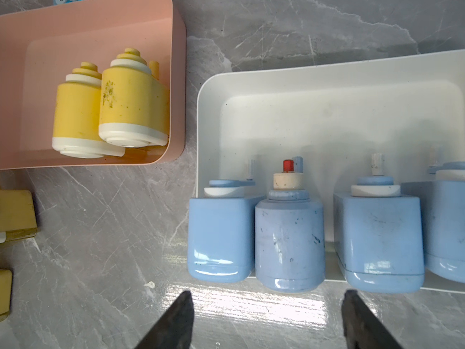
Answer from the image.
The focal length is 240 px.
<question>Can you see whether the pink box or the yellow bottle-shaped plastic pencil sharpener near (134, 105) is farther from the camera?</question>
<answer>pink box</answer>
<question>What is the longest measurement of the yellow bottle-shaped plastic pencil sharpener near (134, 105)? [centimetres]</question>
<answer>9.0</answer>
